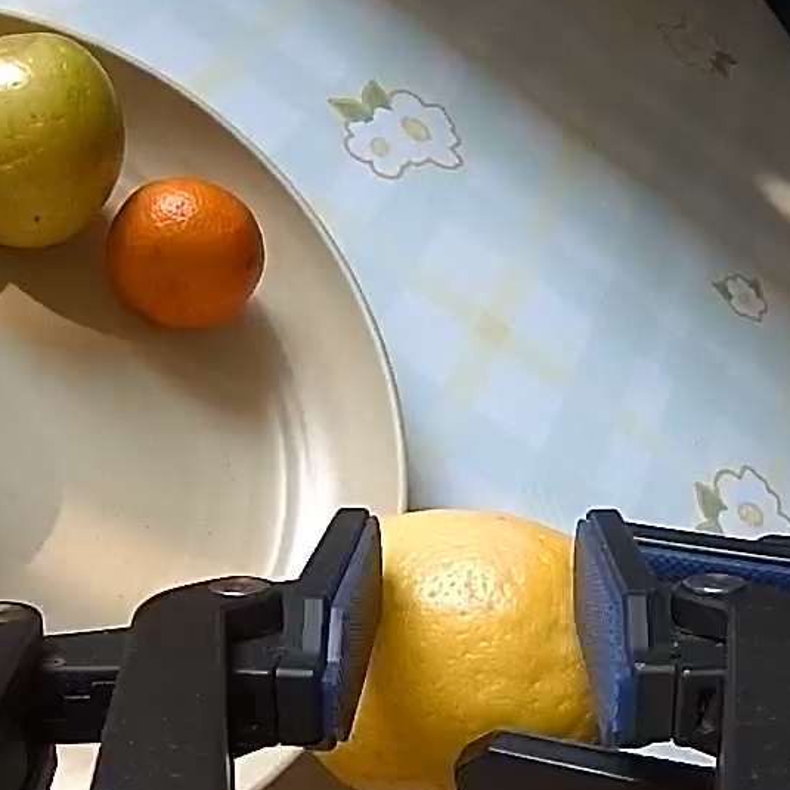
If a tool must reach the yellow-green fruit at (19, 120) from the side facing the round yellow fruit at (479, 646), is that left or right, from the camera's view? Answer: right
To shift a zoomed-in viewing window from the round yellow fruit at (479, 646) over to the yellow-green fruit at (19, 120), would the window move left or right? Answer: left
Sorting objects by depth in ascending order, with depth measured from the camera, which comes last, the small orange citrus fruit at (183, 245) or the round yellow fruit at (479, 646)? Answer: the small orange citrus fruit
